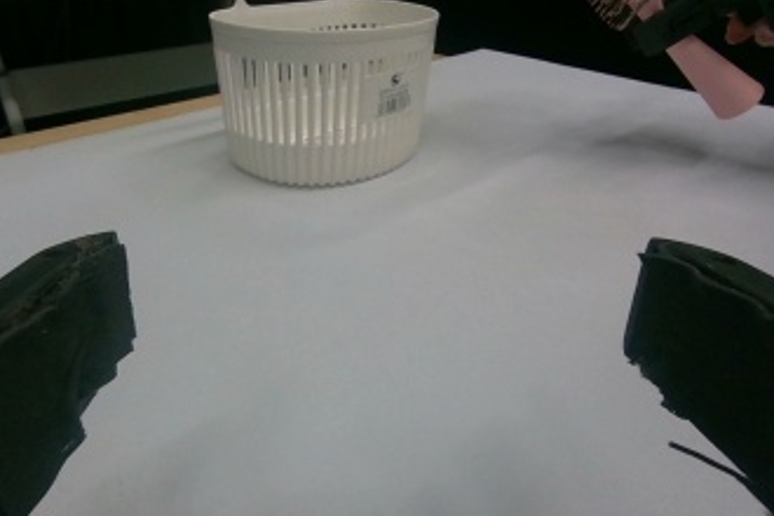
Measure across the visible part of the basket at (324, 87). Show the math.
Real size ≈ 13.9 cm
Edges: (216, 70), (428, 70)
Size in pixels = 428 - 216 = 212 px
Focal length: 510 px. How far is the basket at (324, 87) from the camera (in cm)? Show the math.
Depth = focal length × real size / size in pixels = 510 × 13.9 / 212 = 33.4 cm
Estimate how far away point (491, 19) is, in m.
1.25
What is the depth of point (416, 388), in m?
0.20
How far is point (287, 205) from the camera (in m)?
0.32
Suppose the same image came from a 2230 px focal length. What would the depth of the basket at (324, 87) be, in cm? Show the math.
Depth = focal length × real size / size in pixels = 2230 × 13.9 / 212 = 146.2 cm
